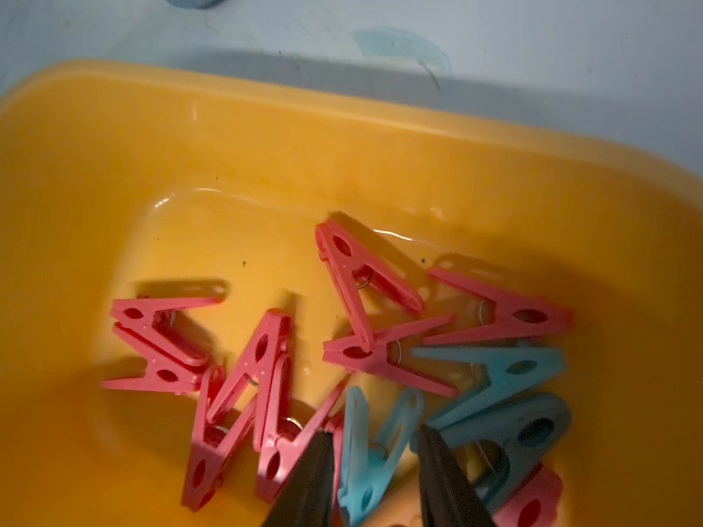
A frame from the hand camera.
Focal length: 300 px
If I drew a straight line from point <131, 123> to point <231, 308>, how long would it be? I need it in inches. Number only.
3.3

If I drew a straight line from point <661, 323> to point <217, 471>, how long would it be? I need it in inches. Number only.
6.8

If I drew a straight line from point <430, 369> to point <38, 439>, how long would it be? I need it in inches. Number only.
7.1

closer one? point <103, 220> / point <661, 323>
point <661, 323>

Which object lies further away from the lens, point <231, 308> or point <131, 123>?
point <231, 308>

Please tell me the depth of point <217, 471> as seen from the camera. I need it in inches. Number only.
5.3

Compute the depth of point <38, 439> in camera coordinates. I need it in inches. Number only.
5.6

